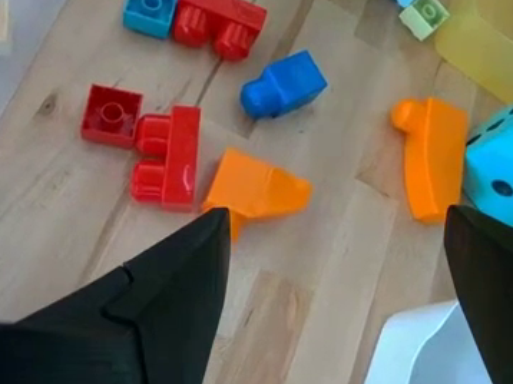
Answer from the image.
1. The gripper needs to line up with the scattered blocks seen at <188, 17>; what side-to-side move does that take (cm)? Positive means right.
-8.9
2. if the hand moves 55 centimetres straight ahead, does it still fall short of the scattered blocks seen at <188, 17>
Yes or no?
No.
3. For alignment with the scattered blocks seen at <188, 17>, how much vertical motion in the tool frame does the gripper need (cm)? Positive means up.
+2.7
